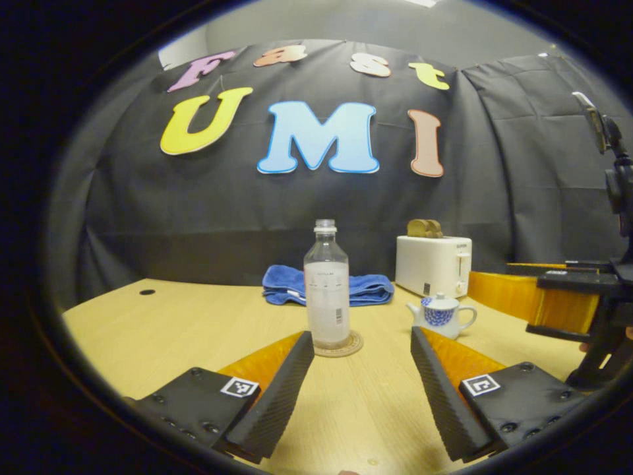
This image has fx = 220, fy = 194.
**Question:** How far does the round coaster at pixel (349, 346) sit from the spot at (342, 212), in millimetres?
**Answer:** 429

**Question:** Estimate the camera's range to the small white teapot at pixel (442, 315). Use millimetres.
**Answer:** 239

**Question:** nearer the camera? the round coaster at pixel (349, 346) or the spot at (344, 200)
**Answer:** round coaster at pixel (349, 346)

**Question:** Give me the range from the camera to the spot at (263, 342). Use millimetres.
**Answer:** 305

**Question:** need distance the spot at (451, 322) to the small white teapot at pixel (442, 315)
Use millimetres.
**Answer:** 24

